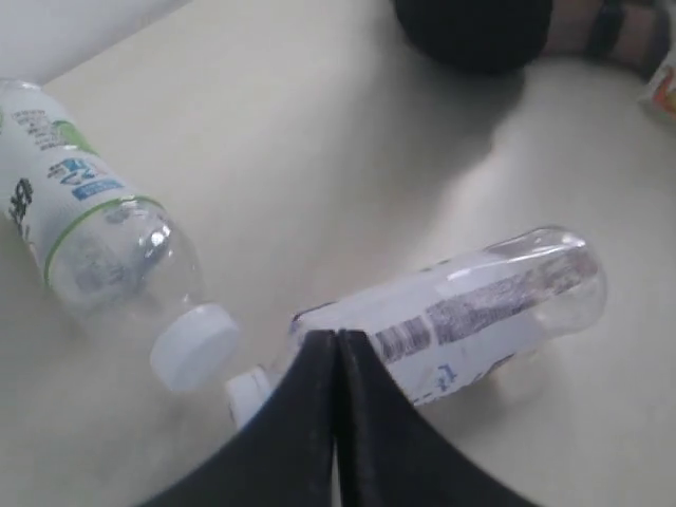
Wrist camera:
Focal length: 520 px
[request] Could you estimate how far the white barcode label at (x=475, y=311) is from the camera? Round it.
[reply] Roughly 26 centimetres.
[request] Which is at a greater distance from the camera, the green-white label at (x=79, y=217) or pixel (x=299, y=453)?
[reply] The green-white label at (x=79, y=217) is more distant.
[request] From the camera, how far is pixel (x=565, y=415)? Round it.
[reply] Somewhere near 29 centimetres.
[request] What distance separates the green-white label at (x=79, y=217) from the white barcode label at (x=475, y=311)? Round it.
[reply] Looks like 20 centimetres.
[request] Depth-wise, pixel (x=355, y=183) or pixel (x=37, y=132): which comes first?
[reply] That's pixel (x=37, y=132).
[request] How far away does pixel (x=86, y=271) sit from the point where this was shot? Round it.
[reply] Looks like 24 centimetres.
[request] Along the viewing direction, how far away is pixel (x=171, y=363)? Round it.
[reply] 23 centimetres from the camera.
